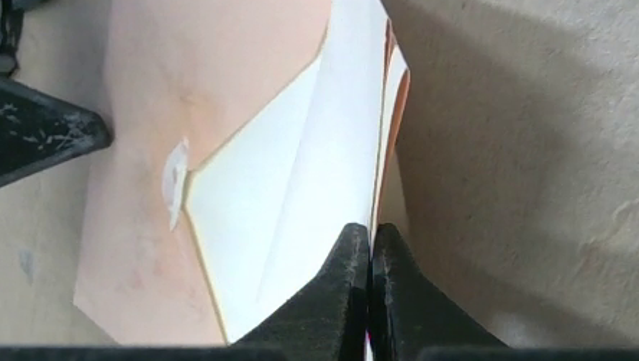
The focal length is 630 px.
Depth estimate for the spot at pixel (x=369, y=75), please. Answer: Around 15.4 centimetres.
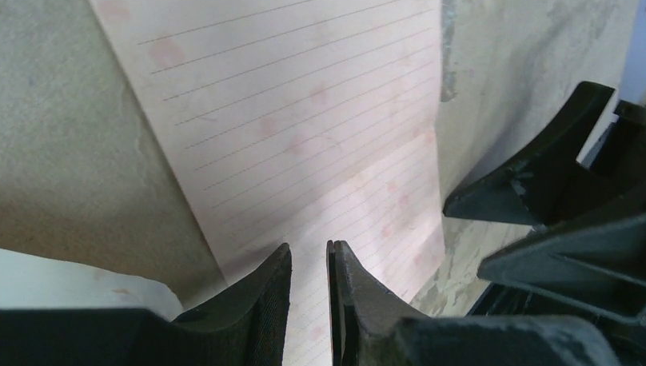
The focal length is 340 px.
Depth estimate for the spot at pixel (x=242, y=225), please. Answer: Around 13.9 centimetres.
